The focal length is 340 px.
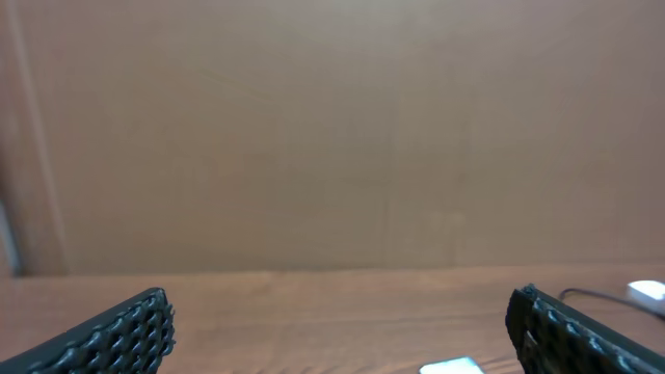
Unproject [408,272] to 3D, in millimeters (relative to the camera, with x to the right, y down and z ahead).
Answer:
(151, 170, 675)

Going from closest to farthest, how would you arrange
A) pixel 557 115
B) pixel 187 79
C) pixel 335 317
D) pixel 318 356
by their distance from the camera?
pixel 318 356 → pixel 335 317 → pixel 187 79 → pixel 557 115

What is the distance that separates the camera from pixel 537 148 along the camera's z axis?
0.652 metres

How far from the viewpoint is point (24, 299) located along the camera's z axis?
57.8 cm

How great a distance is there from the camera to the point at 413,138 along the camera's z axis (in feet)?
2.076

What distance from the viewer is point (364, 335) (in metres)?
0.500

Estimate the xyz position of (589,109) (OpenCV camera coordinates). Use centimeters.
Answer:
(48.9, -14.9, 63.7)

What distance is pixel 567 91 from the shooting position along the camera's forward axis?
62.5 cm

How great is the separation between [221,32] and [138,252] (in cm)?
45.9

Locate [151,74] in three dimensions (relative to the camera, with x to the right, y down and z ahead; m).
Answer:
(-0.319, -0.199, 0.588)

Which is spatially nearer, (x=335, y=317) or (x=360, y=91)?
(x=335, y=317)

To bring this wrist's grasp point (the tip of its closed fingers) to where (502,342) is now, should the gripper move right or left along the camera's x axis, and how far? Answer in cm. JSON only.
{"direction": "right", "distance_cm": 24.6}

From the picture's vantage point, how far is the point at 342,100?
1.996ft

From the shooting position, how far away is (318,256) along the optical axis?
0.688m

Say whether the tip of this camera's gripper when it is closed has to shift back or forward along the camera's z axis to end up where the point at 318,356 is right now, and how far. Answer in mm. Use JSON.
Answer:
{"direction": "forward", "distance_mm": 361}

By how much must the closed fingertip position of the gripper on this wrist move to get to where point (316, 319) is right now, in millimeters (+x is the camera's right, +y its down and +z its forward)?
(-26, 175, 439)

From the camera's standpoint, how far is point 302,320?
531 mm

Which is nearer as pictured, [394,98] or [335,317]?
[335,317]

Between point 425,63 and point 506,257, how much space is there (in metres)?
0.435

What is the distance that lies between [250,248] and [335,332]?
0.262 metres

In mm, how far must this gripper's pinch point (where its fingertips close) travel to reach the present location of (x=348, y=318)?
476

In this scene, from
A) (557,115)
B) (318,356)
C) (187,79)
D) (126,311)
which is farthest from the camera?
(557,115)

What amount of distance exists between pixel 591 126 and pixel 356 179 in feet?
1.532

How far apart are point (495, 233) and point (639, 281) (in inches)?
10.89

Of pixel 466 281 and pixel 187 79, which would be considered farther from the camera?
pixel 466 281

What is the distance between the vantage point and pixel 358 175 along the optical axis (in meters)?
0.647

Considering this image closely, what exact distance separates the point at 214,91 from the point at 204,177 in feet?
0.524
